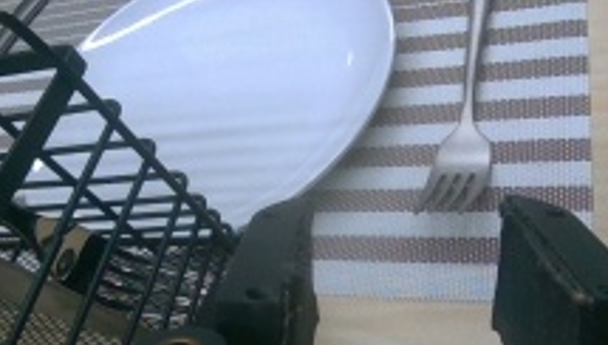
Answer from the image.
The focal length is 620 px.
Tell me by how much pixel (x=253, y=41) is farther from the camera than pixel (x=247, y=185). ~6.2cm
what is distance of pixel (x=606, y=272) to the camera ~7.2cm
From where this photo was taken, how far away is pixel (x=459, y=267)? ~22.2cm
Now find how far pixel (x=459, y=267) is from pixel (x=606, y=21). ~13.6cm
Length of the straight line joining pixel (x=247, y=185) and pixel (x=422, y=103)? ~8.7cm
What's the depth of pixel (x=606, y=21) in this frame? ~26.7cm
